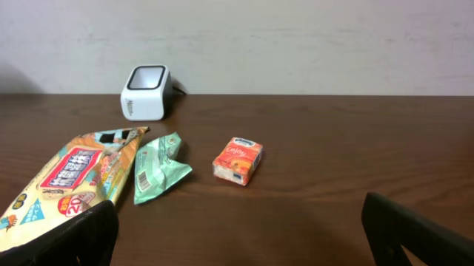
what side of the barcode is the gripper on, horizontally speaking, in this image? right
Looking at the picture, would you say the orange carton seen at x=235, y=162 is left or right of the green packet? right
